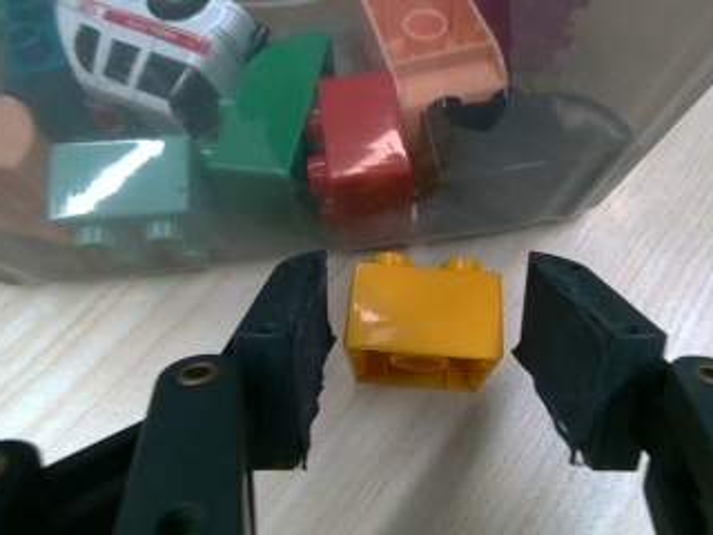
### How far back from the lens is the spot at pixel (567,195)? Roughly is fine.
Approximately 12 centimetres.

### Tell me: the spot at pixel (284,482) or the spot at pixel (137,161), which is nearer the camera?
The spot at pixel (137,161).

### How far is the spot at pixel (473,364) from me, looking through this camera? Roughly is fine.
Approximately 10 centimetres.

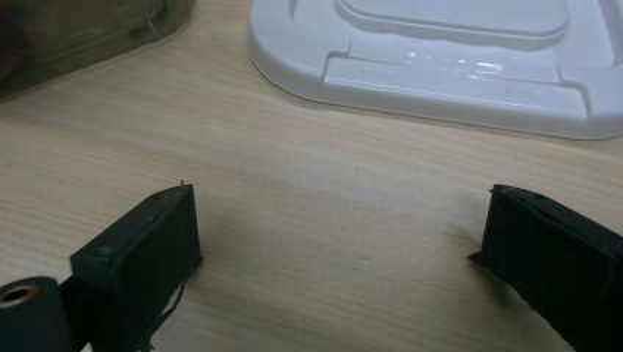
### How far back from the lens is the spot at pixel (229,96)? Roughly is fine.
Approximately 13 centimetres.

### Tell me: the spot at pixel (193,244) or the spot at pixel (403,204), which is nearer the camera?
The spot at pixel (193,244).

### How far is the spot at pixel (346,185) from me, looking through this camera? Roughly is fine.
Approximately 11 centimetres.

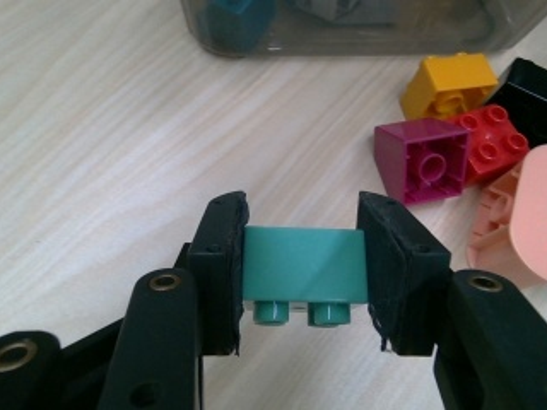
### How far back from the lens is the spot at pixel (142,21)? Roughly is fine.
Approximately 22 centimetres.

### Tell me: the spot at pixel (88,277) or the spot at pixel (387,103), which is nearer the camera?
The spot at pixel (88,277).

### How far is the spot at pixel (366,253) from me, looking through this camera? Roughly is fine.
Approximately 10 centimetres.

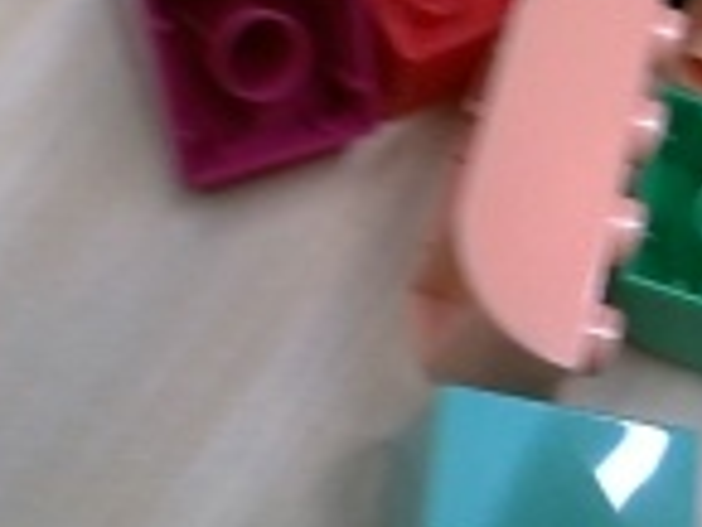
### How far back from the lens is the spot at pixel (486,45)? Roughly is fine.
Approximately 16 centimetres.

### Tell me: the spot at pixel (341,200) or the spot at pixel (530,171), which is nearer the camera?
The spot at pixel (530,171).

### How far is the spot at pixel (321,190) from me, looking through this camera? Roughly is fine.
Approximately 17 centimetres.

